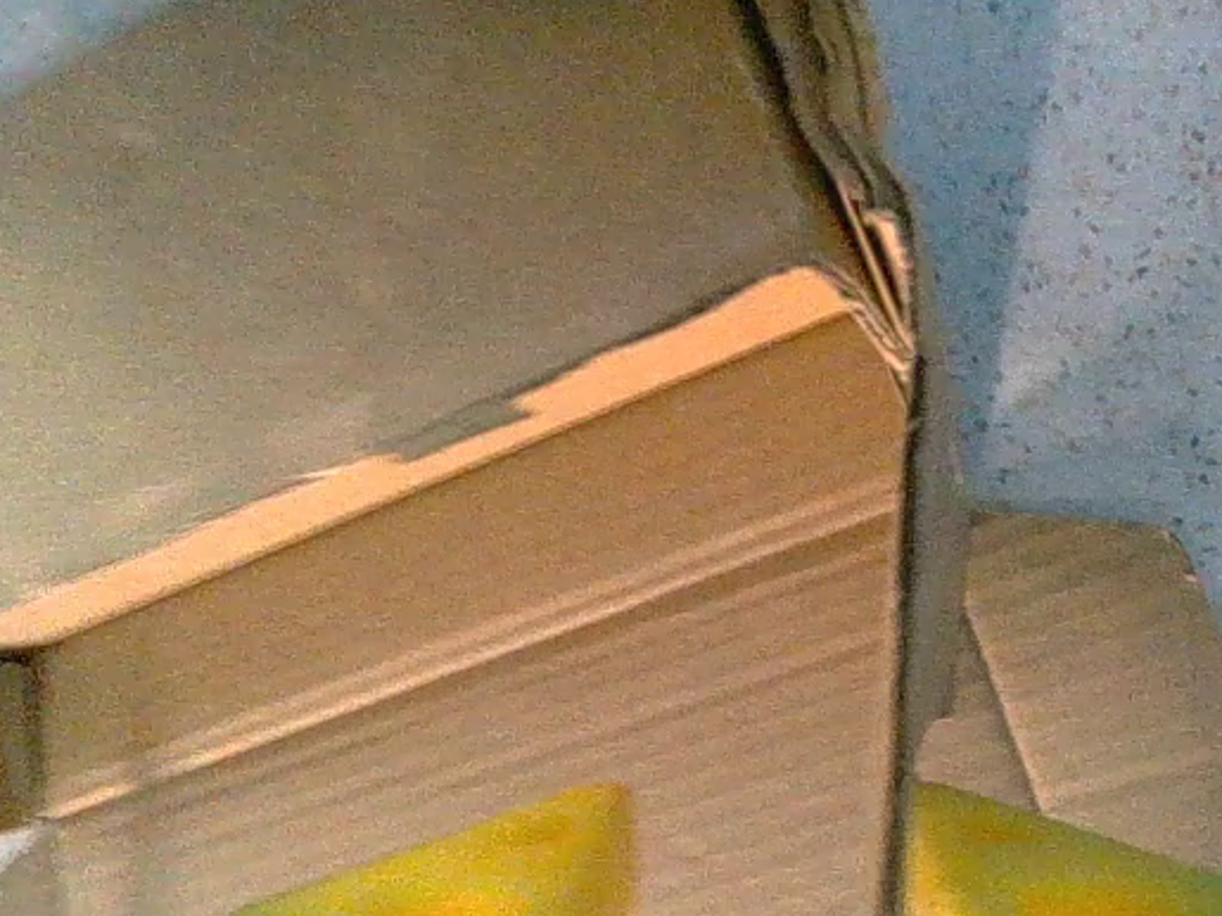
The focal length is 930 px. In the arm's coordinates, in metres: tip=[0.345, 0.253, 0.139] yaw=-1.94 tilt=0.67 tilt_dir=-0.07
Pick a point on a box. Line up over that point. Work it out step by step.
Box: at (530, 473)
Where the gripper would land: (882, 725)
Gap right in the image ≈ -0.089 m
Gap up in the image ≈ 0.063 m
Image right, in the arm's axes = (cos(yaw), sin(yaw)) = (cos(-1.94), sin(-1.94)) = (-0.361, -0.933)
Image up, in the arm's axes = (-sin(yaw), cos(yaw)) = (0.933, -0.361)
Move = gap right × image right + gap up × image up = -0.089 × (-0.361, -0.933) + 0.063 × (0.933, -0.361) = (0.091, 0.060) m
Target = tip + move = (0.345, 0.253) + (0.091, 0.060) = (0.436, 0.313) m
Length of the move = √(0.091² + 0.060²) = 0.109 m
Already lined up (within 0.02 m)? 0.109 ≥ 0.02, so no
